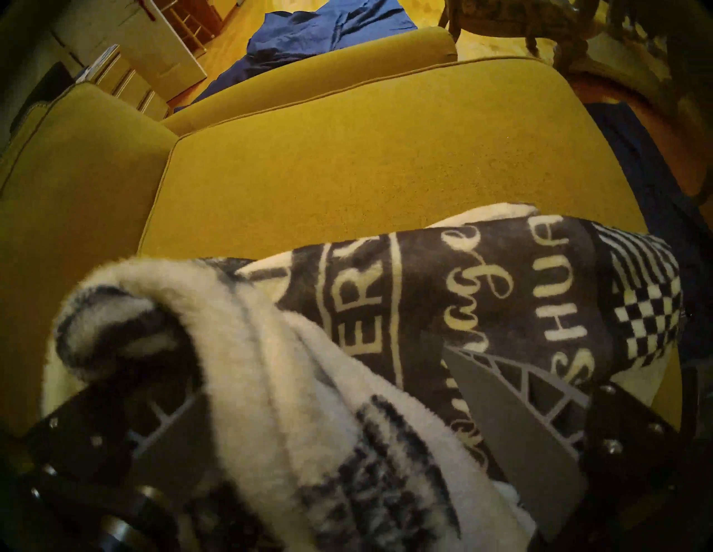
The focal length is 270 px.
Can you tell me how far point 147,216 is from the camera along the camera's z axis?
39.8 centimetres

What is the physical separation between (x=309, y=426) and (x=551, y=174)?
0.311 metres

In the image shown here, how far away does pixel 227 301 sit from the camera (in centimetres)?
7.4

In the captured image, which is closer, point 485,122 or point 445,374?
point 445,374

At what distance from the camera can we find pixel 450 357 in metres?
0.107

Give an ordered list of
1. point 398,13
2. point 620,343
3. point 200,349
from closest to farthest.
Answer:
point 200,349
point 620,343
point 398,13

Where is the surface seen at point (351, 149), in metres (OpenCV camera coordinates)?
(-0.004, -0.151, 0.314)

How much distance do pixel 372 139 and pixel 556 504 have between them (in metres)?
0.344

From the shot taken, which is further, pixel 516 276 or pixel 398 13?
pixel 398 13

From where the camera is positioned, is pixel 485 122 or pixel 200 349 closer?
pixel 200 349

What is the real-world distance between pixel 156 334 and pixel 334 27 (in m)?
2.299

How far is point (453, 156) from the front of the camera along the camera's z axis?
0.278 m

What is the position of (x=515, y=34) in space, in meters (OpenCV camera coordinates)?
(0.616, -0.936, 0.820)

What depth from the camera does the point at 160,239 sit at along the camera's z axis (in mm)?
362

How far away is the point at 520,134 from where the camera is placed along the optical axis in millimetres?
272

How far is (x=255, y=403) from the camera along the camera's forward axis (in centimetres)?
6.4

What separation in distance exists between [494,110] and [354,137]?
0.562ft

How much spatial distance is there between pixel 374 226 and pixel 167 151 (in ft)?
1.501

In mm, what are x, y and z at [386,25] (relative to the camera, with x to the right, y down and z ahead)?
(199, -1649, 1523)

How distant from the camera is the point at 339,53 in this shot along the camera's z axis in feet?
1.498

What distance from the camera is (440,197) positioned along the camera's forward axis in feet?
0.855

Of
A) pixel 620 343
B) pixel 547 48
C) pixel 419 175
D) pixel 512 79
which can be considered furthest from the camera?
pixel 547 48

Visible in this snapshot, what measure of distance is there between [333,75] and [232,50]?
2362 millimetres
